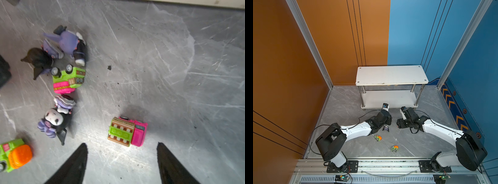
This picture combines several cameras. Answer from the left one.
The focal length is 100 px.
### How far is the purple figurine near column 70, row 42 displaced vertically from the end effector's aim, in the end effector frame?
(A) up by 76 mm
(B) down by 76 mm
A

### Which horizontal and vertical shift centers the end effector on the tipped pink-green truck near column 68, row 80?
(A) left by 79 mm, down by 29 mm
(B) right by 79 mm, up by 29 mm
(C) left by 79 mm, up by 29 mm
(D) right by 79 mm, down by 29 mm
C

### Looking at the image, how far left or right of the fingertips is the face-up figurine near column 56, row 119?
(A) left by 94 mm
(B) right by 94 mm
A

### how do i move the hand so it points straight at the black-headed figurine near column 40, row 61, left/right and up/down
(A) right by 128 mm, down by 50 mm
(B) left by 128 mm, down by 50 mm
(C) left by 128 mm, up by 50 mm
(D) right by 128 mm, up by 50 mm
C

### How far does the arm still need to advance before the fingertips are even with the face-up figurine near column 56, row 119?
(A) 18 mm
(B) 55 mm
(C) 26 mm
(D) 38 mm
B

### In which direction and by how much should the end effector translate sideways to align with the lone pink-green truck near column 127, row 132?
right by 8 mm

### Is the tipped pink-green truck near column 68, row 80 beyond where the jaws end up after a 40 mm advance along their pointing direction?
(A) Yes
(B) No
A

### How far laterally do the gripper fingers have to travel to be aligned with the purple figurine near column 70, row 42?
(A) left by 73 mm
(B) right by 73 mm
A

